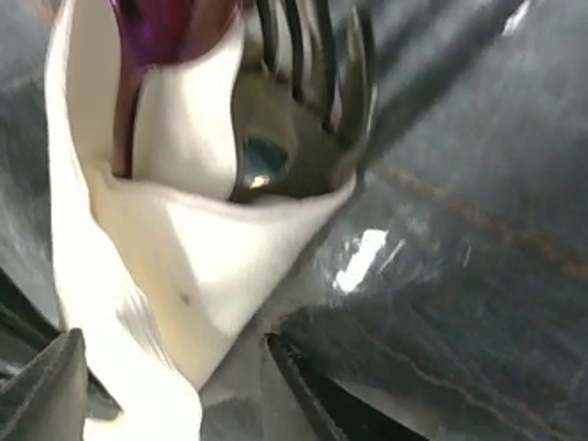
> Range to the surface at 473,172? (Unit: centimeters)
8.9 centimeters.
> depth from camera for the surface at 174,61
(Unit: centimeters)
10.6 centimeters.
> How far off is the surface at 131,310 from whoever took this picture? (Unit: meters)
0.144 meters.
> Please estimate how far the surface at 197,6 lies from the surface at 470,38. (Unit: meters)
0.038 meters.
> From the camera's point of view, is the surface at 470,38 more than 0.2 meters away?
No.
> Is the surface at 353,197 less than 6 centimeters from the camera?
No.
